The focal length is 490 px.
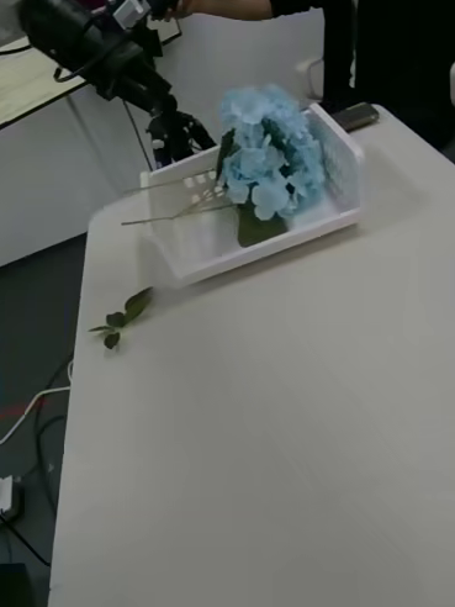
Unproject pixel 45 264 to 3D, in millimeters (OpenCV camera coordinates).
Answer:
(-1002, -211, 2694)

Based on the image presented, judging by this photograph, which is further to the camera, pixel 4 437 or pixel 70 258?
pixel 70 258

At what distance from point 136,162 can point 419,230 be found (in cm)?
204.4

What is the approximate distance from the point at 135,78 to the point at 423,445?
66.8cm

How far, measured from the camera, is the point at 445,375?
558mm

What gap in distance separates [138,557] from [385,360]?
0.371 metres

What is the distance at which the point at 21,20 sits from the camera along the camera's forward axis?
2.379 ft

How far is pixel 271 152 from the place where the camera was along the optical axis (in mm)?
839

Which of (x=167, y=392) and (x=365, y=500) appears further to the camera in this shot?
(x=167, y=392)

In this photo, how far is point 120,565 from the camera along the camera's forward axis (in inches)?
20.25

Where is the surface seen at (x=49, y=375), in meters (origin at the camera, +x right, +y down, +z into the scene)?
(-0.735, 0.300, 2.001)

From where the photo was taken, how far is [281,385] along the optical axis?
626mm

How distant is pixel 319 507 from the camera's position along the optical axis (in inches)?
19.31

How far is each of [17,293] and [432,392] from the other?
2.437m

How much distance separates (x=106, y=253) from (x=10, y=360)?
1.382 m

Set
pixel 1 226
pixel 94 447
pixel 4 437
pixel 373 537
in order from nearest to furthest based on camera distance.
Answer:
pixel 373 537 → pixel 94 447 → pixel 4 437 → pixel 1 226

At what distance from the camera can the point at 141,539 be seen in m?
0.528

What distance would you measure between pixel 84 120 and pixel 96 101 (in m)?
0.108

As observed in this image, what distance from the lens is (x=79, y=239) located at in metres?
2.778

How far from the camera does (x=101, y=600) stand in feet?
1.615

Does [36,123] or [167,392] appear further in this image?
[36,123]

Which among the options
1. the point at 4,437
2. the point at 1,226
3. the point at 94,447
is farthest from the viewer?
the point at 1,226

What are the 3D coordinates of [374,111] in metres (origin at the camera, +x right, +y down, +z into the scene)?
(0.322, -0.419, 1.082)
